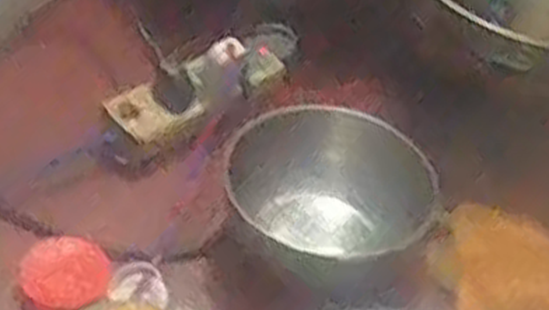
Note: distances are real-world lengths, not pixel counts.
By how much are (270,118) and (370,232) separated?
4.66 inches

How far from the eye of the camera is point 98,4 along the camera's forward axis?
0.916m

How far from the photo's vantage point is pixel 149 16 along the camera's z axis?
0.917m

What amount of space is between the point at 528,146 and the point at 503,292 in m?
0.147

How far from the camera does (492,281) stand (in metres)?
0.723

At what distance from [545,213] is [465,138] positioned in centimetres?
9.6

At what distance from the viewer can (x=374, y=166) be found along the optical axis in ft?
2.456

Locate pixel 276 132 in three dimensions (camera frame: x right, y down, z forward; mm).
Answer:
(2, -18, 772)

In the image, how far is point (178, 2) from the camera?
905 mm

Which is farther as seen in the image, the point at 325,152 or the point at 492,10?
the point at 492,10

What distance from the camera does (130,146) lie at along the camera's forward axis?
776 mm

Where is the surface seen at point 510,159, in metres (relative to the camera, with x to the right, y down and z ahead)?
(0.201, 0.003, 0.833)

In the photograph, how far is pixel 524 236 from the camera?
733 millimetres

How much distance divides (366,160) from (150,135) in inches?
6.79

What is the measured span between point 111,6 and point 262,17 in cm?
14.7

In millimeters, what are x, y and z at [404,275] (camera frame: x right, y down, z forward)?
(98, 91, 741)

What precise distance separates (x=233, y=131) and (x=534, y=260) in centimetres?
25.2

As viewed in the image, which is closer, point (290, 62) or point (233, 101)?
point (233, 101)

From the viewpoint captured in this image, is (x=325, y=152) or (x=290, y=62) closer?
(x=325, y=152)

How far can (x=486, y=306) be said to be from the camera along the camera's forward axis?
72.1 centimetres

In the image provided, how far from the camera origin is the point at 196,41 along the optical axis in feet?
2.854
